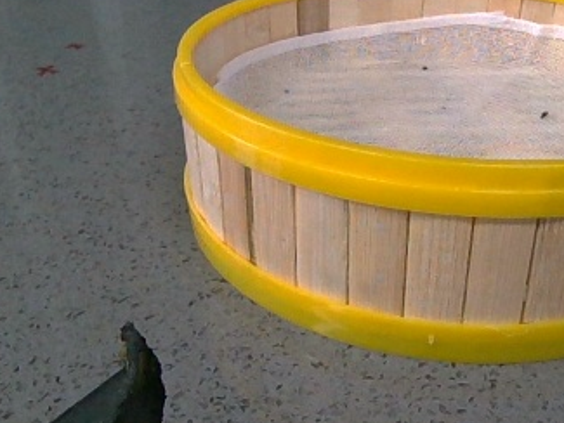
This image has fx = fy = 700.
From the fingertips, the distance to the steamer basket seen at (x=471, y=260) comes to 9.5 cm.
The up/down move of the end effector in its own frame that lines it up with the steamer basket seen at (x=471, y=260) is 3.3 cm down.
